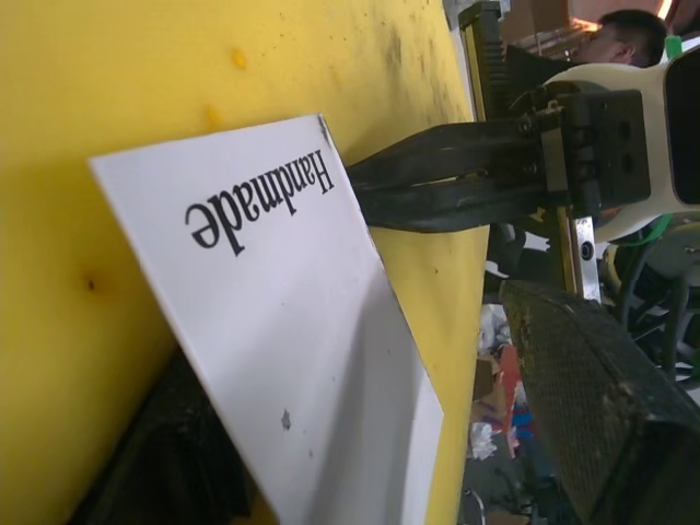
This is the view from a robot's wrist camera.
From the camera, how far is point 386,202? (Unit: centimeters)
12.1 centimeters
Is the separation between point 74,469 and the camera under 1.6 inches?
No
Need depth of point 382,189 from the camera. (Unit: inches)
4.8 inches
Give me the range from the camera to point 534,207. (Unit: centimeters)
14.3 centimeters
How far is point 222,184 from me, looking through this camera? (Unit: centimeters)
5.7 centimeters
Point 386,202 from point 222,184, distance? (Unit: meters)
0.069 meters
